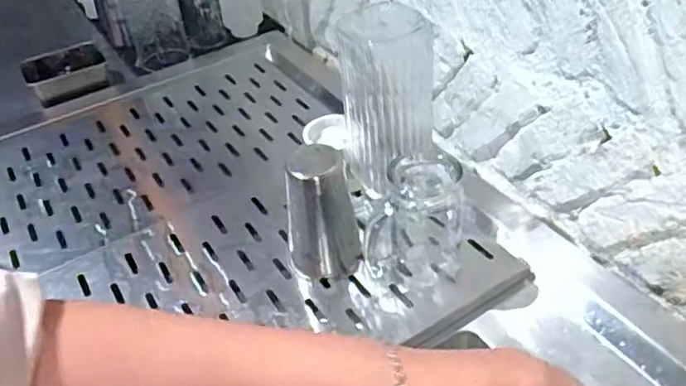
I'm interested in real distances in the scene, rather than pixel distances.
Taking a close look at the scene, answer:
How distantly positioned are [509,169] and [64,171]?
624 millimetres

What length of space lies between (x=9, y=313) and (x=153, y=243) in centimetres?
42.7

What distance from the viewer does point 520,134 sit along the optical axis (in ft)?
2.43

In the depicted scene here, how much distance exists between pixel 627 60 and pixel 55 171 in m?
0.75

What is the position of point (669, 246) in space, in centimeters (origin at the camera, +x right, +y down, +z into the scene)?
(33.3, 5.4, 60.9)

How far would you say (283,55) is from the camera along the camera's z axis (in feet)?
3.62

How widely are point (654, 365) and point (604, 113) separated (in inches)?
9.82

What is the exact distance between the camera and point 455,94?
818mm

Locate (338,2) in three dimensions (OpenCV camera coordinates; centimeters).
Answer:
(-0.8, -32.2, 101.1)

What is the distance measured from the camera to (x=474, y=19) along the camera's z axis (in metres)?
0.73

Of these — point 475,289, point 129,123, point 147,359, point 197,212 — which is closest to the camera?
point 147,359

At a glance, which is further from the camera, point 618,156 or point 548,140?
point 548,140

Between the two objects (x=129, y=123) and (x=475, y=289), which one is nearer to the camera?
(x=475, y=289)

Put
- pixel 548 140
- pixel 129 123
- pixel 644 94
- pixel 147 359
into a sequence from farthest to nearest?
1. pixel 129 123
2. pixel 548 140
3. pixel 644 94
4. pixel 147 359

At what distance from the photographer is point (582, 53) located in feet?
1.98

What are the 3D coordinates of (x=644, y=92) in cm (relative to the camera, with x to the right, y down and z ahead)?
(28.2, -9.4, 56.0)

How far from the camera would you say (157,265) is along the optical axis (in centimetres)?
68.9

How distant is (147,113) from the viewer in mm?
973

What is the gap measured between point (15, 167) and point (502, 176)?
695 mm

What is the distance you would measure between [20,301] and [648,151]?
0.55 m

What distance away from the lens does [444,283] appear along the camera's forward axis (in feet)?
2.10

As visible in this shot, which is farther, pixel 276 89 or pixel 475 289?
pixel 276 89

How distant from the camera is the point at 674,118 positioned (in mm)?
542
